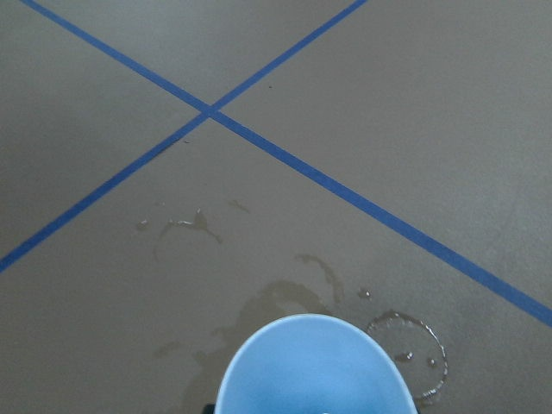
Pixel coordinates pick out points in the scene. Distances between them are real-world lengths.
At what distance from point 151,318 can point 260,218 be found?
9.6 cm

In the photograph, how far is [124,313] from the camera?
9.79 inches

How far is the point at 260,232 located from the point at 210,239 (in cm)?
3.5

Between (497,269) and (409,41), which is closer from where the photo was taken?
(497,269)

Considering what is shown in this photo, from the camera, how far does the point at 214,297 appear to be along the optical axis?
0.822 feet

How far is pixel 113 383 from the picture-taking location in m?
0.225

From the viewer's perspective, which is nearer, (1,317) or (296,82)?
(1,317)

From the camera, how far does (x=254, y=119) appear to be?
0.342 meters

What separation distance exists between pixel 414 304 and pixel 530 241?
9.0 cm

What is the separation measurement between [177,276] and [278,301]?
0.227 ft

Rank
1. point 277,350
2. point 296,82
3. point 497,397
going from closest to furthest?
point 277,350 → point 497,397 → point 296,82

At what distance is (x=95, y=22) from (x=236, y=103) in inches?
9.14

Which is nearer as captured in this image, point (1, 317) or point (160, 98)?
point (1, 317)

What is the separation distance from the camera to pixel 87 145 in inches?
13.35

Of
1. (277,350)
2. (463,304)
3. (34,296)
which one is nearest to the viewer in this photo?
(277,350)

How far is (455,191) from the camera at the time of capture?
0.925 feet

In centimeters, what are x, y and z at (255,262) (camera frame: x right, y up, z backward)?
(-1.3, -3.8, -26.2)

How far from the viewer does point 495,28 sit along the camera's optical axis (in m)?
0.390

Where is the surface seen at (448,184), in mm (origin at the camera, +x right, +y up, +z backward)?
(124, 15, -286)

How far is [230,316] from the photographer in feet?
0.795

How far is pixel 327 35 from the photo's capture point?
15.91 inches

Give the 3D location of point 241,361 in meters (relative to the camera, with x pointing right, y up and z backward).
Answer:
(-0.013, -0.058, -0.148)

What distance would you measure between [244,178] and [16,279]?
171 millimetres
